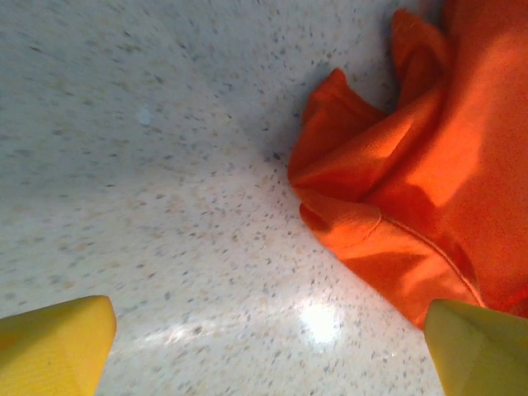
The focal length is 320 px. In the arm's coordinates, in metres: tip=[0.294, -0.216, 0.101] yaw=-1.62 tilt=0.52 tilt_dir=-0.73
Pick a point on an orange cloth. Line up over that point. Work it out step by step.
Orange cloth: at (413, 193)
Spot straight below the gripper: (214, 249)
Gap right in the picture ≈ 0.103 m
Gap up in the picture ≈ 0.030 m
Picture right, in the arm's axes = (cos(yaw), sin(yaw)) = (cos(-1.62), sin(-1.62)) = (-0.049, -0.999)
Picture up, in the arm's axes = (-sin(yaw), cos(yaw)) = (0.999, -0.049)
Move = gap right × picture right + gap up × picture up = 0.103 × (-0.049, -0.999) + 0.030 × (0.999, -0.049) = (0.025, -0.104) m
Goal = tip + move = (0.294, -0.216) + (0.025, -0.104) = (0.319, -0.320) m
Length of the move = √(0.025² + (-0.104)²) = 0.107 m
Lined up before the move (within 0.02 m)? 0.107 ≥ 0.02, so no
